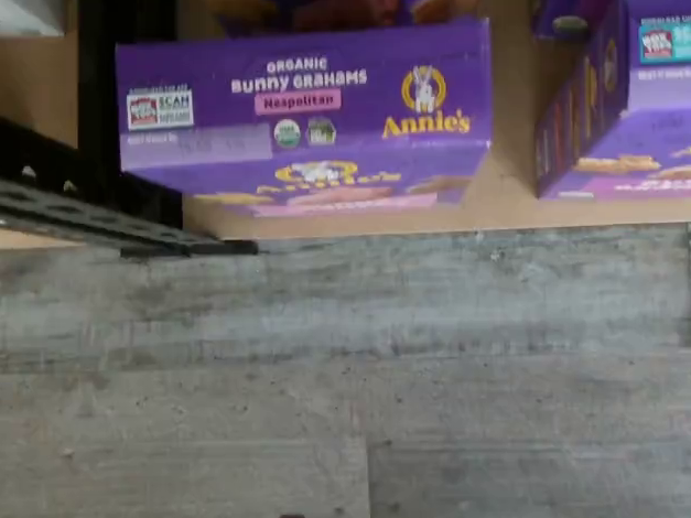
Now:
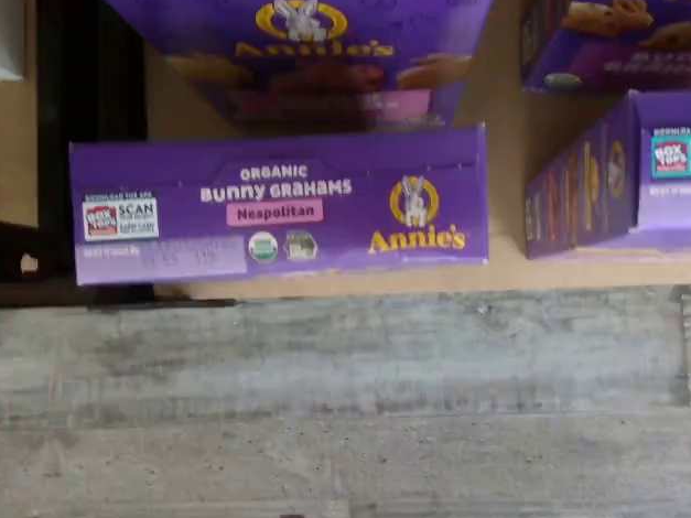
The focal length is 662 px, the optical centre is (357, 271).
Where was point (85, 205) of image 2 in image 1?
[129, 97]
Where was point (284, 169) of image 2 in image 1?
[306, 61]
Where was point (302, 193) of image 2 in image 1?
[322, 83]
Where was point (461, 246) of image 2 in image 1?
[466, 130]
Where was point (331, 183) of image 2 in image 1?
[348, 74]
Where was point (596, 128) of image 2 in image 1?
[594, 37]
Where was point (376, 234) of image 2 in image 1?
[389, 119]
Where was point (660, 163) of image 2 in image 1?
[648, 50]
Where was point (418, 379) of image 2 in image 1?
[433, 323]
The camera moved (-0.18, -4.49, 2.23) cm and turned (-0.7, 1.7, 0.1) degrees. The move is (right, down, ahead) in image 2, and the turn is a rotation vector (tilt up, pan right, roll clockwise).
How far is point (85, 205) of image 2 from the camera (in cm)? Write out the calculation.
Same point in image 1: (129, 97)
Lens distortion: small
With the camera's turn undone = (129, 97) rotated by (0.7, -1.7, -0.1) degrees = (106, 87)
Parallax in y = 87 − 205 = -118 px
Pixels from centre = 87 − 271 = -184 px
Depth = (focal length × move down − pixels from centre × move ahead) / parallax = (662 × (-4.49) − (-184) × 2.23) / (-118) = (-2972.38 − (-410.32)) / (-118) = -2562.06 / (-118) = 21.7 cm
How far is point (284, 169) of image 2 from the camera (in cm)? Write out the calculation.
Same point in image 1: (306, 61)
Lens distortion: small
With the camera's turn undone = (306, 61) rotated by (0.7, -1.7, -0.1) degrees = (286, 52)
Parallax in y = 52 − 169 = -117 px
Pixels from centre = 52 − 271 = -219 px
Depth = (focal length × move down − pixels from centre × move ahead) / parallax = (662 × (-4.49) − (-219) × 2.23) / (-117) = (-2972.38 − (-488.37)) / (-117) = -2484.01 / (-117) = 21.2 cm
